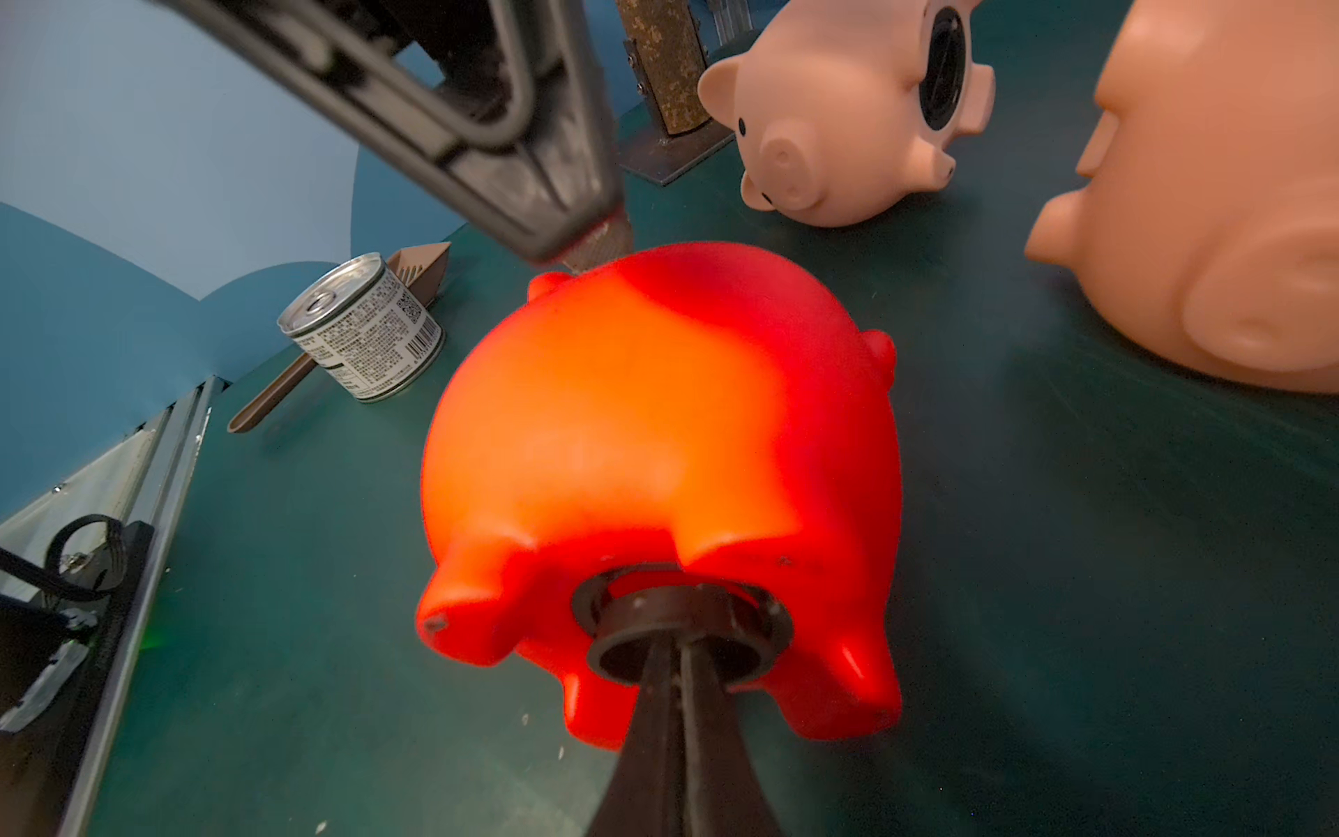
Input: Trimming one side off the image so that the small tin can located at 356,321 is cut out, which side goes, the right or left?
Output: left
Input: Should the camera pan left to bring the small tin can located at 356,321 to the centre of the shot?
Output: yes
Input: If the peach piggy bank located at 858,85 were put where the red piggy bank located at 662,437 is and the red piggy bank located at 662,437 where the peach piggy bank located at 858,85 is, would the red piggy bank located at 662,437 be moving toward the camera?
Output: no
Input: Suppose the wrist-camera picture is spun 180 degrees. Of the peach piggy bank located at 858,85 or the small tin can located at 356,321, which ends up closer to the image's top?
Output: the small tin can
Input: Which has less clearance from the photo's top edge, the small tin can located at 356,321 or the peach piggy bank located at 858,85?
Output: the peach piggy bank
